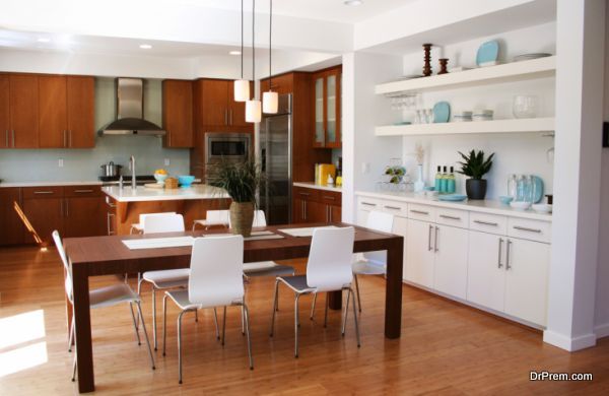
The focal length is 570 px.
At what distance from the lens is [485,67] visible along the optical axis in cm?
488

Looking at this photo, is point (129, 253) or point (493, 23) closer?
point (129, 253)

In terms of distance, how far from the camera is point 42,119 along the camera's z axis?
7809 mm

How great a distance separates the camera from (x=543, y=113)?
4.76 meters

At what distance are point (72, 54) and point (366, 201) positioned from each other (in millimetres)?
4644

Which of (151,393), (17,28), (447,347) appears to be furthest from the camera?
(17,28)

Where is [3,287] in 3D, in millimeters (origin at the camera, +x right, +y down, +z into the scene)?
(-2910, 869, 5523)

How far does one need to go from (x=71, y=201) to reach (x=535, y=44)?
611 cm

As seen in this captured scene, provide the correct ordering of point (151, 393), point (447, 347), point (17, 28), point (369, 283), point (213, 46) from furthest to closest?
1. point (213, 46)
2. point (369, 283)
3. point (17, 28)
4. point (447, 347)
5. point (151, 393)

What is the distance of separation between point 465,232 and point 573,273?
1139 mm

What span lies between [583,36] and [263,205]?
17.1 ft

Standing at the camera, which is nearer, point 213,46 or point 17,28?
point 17,28

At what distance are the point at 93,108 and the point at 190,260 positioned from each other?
216 inches

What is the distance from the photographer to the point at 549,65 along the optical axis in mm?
4234

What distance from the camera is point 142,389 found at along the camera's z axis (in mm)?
3207

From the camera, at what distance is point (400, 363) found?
143 inches

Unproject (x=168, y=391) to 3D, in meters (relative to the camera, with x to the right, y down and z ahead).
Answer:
(-0.75, 1.08, 3.18)

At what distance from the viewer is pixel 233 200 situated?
12.9ft

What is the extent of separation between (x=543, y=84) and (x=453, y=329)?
218cm

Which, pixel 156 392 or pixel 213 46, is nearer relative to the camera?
pixel 156 392

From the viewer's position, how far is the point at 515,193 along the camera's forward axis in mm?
4918

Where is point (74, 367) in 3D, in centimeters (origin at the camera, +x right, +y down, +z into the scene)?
(-137, 100, 339)

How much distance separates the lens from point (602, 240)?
157 inches
